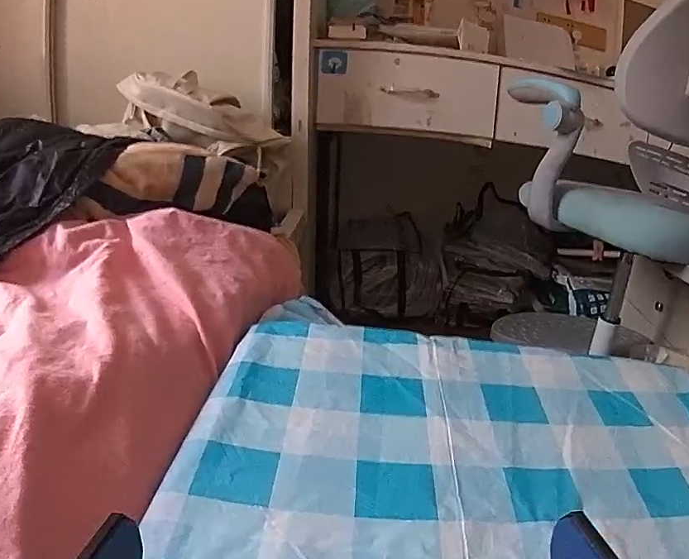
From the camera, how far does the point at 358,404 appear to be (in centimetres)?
41.1

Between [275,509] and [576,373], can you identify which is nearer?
[275,509]

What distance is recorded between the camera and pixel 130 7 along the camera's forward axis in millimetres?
1024

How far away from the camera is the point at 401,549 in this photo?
27.2cm

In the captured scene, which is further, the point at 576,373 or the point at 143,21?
the point at 143,21

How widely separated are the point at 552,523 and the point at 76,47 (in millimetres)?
1347

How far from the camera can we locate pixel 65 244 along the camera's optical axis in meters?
0.531

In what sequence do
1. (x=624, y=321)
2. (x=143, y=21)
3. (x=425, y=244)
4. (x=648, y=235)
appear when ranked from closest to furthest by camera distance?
(x=648, y=235)
(x=143, y=21)
(x=624, y=321)
(x=425, y=244)

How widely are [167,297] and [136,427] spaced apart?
189 mm

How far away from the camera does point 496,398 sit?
0.429 metres

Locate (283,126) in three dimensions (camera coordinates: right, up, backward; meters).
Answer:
(-0.136, 0.350, -1.121)

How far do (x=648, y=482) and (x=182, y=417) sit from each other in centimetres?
37.8

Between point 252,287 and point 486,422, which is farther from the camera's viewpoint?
point 252,287

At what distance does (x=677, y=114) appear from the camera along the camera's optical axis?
629 millimetres

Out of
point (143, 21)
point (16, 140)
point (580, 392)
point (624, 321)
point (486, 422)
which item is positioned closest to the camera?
point (486, 422)

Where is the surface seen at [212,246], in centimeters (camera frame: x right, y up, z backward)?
(-16.2, 4.4, -61.6)

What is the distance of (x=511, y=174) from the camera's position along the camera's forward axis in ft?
5.412

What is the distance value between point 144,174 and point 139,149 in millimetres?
53

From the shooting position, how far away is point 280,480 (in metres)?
0.324

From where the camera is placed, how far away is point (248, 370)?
0.444m

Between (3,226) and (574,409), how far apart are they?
66.7 cm

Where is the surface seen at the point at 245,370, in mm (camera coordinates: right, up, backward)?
(-89, -80, -443)

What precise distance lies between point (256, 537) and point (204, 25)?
43.34 inches
